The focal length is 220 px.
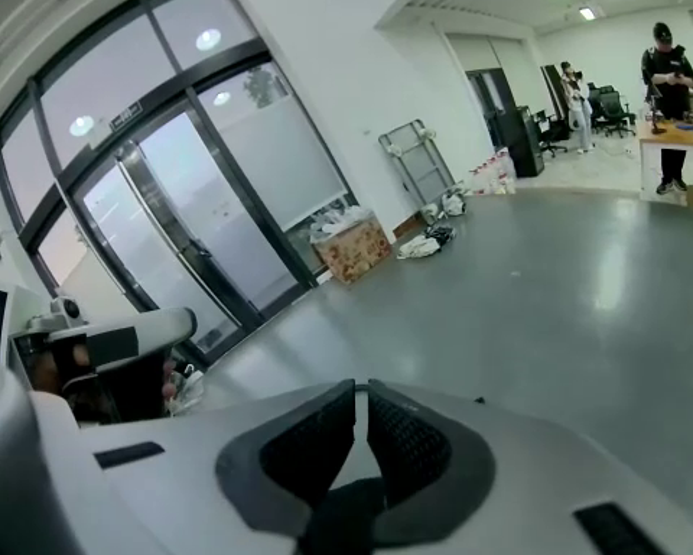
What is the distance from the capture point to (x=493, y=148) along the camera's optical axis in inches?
104.43

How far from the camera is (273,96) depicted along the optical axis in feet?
5.949

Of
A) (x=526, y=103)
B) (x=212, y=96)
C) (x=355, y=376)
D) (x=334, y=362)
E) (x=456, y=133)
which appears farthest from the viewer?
(x=526, y=103)

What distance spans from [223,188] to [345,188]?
4.212ft

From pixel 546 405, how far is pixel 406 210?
2.168m

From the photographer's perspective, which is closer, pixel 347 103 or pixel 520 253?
pixel 520 253

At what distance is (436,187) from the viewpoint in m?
2.232

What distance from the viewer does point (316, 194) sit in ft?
7.488

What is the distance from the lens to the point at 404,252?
6.403 ft

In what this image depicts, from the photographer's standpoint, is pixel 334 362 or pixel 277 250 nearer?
pixel 334 362

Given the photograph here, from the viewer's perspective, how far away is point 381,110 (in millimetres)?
1943

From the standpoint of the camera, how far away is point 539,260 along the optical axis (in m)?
1.058

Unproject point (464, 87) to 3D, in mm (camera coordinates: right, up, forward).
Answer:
(1620, 2694, 2230)

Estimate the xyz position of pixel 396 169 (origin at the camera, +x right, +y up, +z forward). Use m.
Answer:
(0.526, 1.162, 2.168)

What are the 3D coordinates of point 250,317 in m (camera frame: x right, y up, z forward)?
(-1.046, -0.432, 2.280)

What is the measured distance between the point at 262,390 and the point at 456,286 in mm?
1550

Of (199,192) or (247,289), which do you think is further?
(247,289)

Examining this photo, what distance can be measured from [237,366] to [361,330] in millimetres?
1334

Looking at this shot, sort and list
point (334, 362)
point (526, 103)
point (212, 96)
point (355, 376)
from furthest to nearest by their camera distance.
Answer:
point (526, 103) → point (212, 96) → point (334, 362) → point (355, 376)

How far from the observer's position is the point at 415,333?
3.941 ft

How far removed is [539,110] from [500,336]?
5899 mm

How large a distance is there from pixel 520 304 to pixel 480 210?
1411 millimetres

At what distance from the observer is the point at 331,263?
2125 mm
